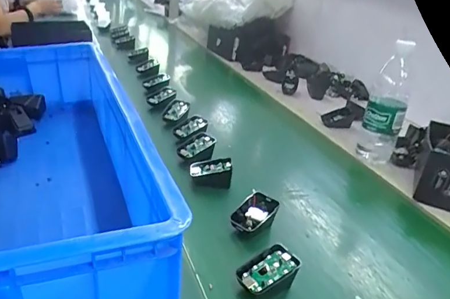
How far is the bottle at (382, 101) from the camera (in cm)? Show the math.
Endpoints: (408, 40), (369, 162)
Physical size ≈ 23.8 cm
Size in the image = √((408 − 369)² + (162 − 40)²) = 128 px
Focal length ≈ 420 px
Depth = focal length × physical size / size in the image = 420 × 23.8 / 128 = 78.1 cm
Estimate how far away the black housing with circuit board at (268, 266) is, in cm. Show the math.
Endpoints: (246, 290), (296, 256)
Physical size ≈ 7.1 cm
Size in the image = √((296 − 246)² + (290 − 256)²) = 60 px
Depth = focal length × physical size / size in the image = 420 × 7.1 / 60 = 49.7 cm
